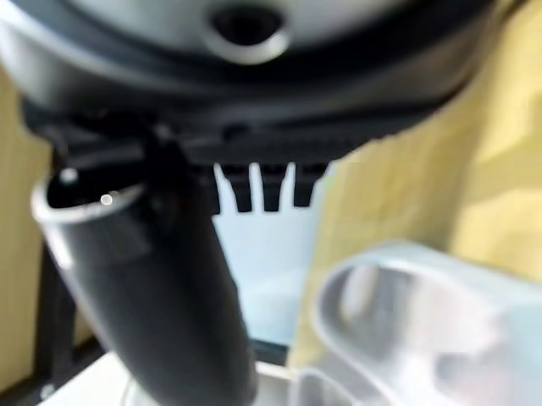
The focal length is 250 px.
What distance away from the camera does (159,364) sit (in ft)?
0.234

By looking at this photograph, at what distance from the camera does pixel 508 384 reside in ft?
0.359

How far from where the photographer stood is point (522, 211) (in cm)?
12.1

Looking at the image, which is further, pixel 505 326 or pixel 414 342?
pixel 414 342

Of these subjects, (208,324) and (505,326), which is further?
(505,326)

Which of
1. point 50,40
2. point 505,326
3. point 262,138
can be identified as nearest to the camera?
point 50,40

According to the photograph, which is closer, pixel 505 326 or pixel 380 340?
pixel 505 326

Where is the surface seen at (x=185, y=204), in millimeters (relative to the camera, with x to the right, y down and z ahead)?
(-21, -2, 63)

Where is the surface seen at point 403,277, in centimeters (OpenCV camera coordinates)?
(8.8, 4.4, 16.8)

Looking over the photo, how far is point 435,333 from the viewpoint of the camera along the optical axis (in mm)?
148

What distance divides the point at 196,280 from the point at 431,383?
162 mm

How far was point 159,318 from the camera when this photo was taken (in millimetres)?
66

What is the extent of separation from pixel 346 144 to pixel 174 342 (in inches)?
2.77

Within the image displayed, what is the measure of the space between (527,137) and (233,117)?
0.504ft

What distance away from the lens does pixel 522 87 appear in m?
0.131

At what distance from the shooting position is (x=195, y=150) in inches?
2.60

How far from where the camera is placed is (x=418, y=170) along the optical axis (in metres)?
0.241

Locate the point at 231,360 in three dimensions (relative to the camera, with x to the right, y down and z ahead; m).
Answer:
(-0.012, 0.048, 0.081)

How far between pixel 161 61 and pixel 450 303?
0.167m

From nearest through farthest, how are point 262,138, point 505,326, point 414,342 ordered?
point 262,138 < point 505,326 < point 414,342

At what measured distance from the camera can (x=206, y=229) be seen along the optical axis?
69mm
